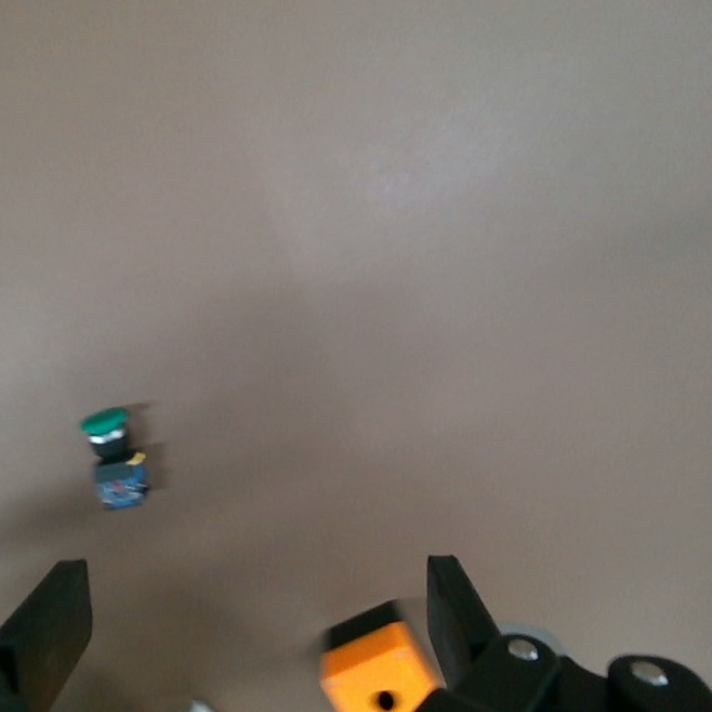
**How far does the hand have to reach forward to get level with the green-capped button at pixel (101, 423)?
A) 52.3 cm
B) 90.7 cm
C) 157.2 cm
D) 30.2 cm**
D

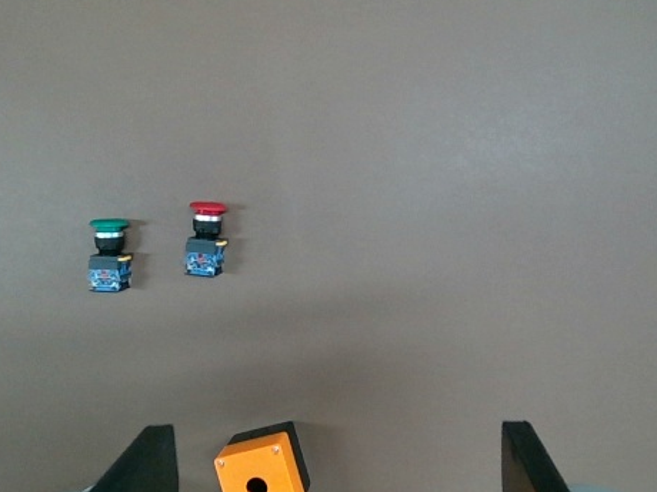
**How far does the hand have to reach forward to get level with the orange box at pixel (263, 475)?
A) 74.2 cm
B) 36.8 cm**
B

